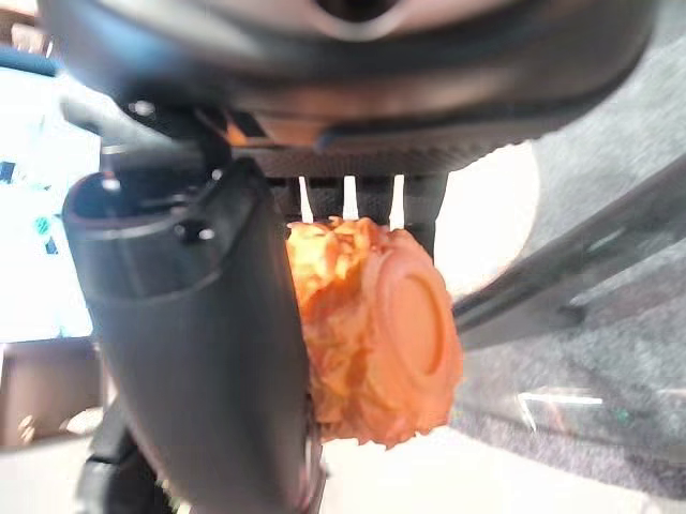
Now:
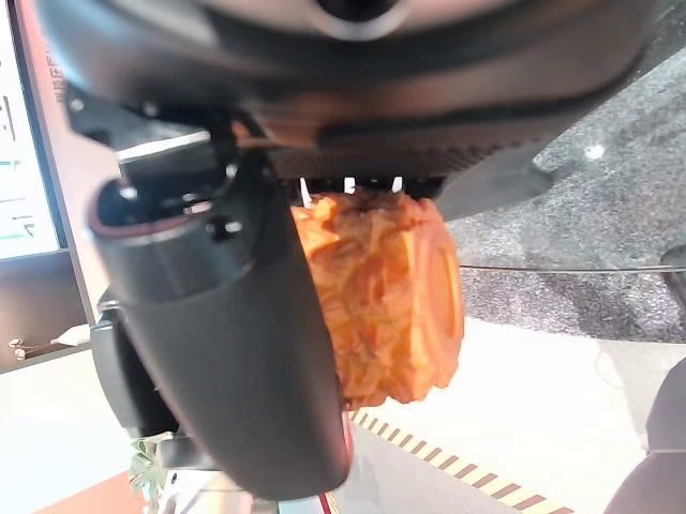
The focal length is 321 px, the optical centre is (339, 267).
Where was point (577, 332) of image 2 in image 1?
[637, 490]
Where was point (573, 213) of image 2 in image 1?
[616, 350]
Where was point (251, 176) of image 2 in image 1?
on the gripper
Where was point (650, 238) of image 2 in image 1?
out of view
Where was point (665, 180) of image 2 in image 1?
out of view
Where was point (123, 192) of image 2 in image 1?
on the gripper
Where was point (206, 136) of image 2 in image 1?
moved
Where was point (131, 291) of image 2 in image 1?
on the gripper
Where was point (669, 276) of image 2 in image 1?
out of view
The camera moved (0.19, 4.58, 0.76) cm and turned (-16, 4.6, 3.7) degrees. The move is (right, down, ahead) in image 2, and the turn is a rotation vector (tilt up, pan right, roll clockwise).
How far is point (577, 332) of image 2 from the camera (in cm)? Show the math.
Match in image 1: (637, 490)
Lens distortion: too large to triangulate
Depth ≈ 56.4 cm
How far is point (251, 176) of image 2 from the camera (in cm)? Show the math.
Match in image 1: it moves with the camera, so can't triangulate
Depth ≈ 5.2 cm
